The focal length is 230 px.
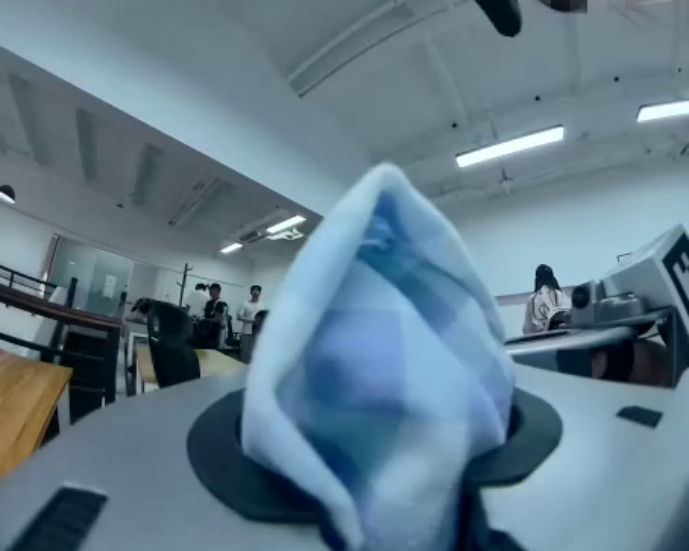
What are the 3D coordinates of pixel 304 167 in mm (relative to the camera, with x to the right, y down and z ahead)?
(-404, -1015, 2038)

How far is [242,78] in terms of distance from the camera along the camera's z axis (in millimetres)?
1508

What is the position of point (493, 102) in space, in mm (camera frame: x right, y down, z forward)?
(1657, -1947, 1809)

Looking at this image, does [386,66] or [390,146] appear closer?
[386,66]

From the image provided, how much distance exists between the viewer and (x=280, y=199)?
1.900m

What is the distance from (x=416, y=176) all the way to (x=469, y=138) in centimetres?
98.1

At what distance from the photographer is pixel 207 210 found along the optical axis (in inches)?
191.43

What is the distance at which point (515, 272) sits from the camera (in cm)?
280.0

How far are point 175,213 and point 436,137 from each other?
5.941 m

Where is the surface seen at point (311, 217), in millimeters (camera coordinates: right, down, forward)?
(-331, -567, 2228)

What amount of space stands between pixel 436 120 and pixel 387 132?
643mm

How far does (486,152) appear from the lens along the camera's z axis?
6.222 feet

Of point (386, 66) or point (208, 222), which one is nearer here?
point (386, 66)

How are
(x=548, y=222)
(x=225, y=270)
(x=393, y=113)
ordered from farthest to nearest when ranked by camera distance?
1. (x=225, y=270)
2. (x=548, y=222)
3. (x=393, y=113)

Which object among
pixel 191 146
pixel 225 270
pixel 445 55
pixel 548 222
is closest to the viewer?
pixel 191 146

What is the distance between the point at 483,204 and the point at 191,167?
4993 mm

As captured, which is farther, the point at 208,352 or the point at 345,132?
the point at 345,132

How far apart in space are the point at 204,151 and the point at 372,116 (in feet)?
6.448

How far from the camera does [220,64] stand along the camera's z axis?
1344mm

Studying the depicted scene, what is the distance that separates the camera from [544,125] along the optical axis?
184.0 cm

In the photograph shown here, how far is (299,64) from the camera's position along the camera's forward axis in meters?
1.750

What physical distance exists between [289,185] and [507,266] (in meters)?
3.127

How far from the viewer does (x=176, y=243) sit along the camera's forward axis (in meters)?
5.293
